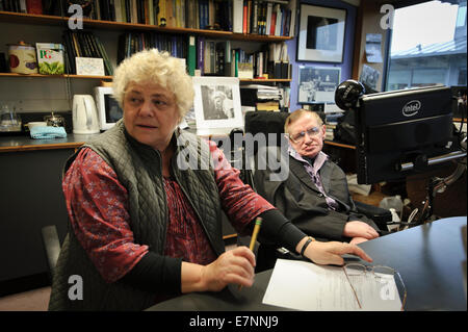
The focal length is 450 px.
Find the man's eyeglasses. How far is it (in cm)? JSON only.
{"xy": [377, 275], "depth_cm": 108.5}
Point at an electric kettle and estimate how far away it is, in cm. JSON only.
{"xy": [84, 115], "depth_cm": 233.0}
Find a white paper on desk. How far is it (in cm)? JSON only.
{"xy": [328, 289], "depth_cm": 103.8}
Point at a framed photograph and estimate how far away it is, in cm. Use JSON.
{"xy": [320, 34], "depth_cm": 325.8}
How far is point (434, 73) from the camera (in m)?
3.105
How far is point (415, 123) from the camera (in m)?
1.033
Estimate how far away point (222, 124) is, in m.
2.542
